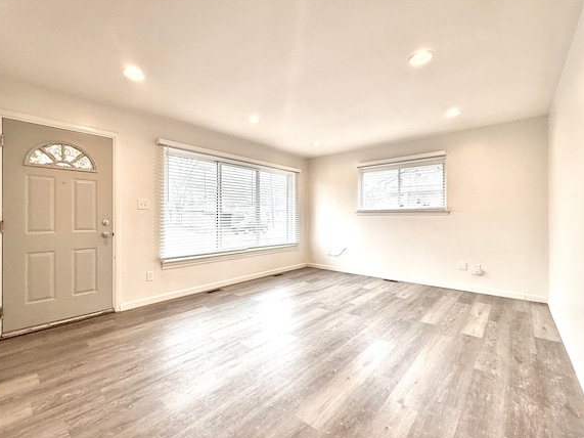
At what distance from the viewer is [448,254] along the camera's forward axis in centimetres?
413

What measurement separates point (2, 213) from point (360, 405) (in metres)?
3.31

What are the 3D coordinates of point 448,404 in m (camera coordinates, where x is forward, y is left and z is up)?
(1.63, -0.92, -1.09)

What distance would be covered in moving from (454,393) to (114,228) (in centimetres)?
345

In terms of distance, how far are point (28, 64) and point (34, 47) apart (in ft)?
1.17

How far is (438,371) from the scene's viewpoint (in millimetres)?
1964

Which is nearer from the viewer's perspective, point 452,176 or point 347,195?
point 452,176

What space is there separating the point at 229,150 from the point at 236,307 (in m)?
2.35

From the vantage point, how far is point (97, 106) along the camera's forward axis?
2.86 m

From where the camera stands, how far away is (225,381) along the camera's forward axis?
1.81m

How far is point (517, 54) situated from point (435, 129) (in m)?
1.87

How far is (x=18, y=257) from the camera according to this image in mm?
2420

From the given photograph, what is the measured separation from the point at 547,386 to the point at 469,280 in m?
2.35

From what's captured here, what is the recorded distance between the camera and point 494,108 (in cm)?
320

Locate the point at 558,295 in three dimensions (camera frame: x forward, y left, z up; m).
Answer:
(2.71, -2.58, -0.74)

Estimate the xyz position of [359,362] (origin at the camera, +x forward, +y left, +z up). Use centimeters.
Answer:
(207, -51, -108)

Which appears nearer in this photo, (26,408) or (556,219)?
(26,408)

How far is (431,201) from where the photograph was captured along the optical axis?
14.1 feet

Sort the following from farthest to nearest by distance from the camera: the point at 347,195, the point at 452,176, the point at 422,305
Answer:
1. the point at 347,195
2. the point at 452,176
3. the point at 422,305

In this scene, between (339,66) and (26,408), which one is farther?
(339,66)

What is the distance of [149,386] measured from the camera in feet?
5.70

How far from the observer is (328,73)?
7.67 feet

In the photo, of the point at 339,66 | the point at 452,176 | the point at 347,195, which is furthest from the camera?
the point at 347,195
